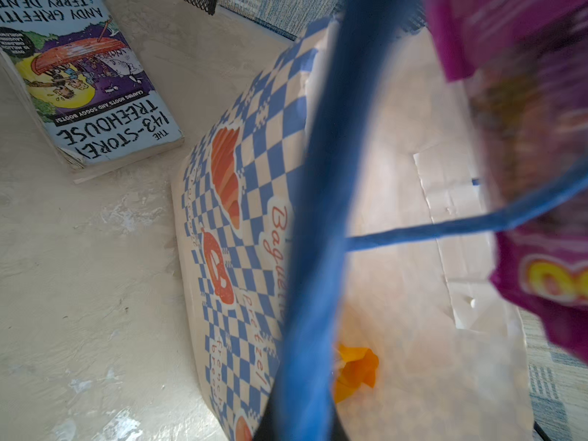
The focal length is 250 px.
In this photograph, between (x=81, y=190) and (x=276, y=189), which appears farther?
(x=81, y=190)

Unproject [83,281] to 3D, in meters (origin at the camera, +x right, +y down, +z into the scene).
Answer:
(-0.226, 0.061, 0.272)

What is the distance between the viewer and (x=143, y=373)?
28.4 cm

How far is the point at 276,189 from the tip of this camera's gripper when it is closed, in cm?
6.2

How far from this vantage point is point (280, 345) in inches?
3.59

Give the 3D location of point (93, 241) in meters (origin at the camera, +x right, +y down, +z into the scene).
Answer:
(-0.225, 0.022, 0.283)

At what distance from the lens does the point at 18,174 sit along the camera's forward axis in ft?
0.860

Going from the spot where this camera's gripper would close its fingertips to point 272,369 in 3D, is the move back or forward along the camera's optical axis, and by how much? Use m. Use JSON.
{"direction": "forward", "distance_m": 0.037}

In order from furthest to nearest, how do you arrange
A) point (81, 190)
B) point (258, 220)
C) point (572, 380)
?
point (572, 380)
point (81, 190)
point (258, 220)

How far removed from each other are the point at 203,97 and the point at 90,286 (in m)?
0.280

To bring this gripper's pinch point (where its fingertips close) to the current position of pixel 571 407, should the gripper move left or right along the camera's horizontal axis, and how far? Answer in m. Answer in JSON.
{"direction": "right", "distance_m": 0.655}

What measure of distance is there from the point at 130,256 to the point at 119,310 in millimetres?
56

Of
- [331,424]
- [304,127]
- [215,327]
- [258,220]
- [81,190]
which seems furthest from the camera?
[81,190]

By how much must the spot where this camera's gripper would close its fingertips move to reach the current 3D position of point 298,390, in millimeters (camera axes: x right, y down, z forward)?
(0, -3, -24)

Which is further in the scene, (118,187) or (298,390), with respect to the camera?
(118,187)

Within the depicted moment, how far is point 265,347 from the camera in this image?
0.138 metres

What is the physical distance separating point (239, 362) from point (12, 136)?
32.6 centimetres

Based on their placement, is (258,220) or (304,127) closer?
(304,127)

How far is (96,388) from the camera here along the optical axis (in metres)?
0.263

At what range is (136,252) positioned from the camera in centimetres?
30.1

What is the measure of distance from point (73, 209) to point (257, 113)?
281 millimetres

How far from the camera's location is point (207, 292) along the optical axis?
22.9 centimetres

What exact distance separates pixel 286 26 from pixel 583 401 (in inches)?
40.44

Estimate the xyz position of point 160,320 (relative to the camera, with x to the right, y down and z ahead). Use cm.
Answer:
(-15.8, 11.1, 30.1)

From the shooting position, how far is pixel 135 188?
31.2 centimetres

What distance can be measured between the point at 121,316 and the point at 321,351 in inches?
11.41

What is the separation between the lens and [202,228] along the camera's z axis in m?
0.210
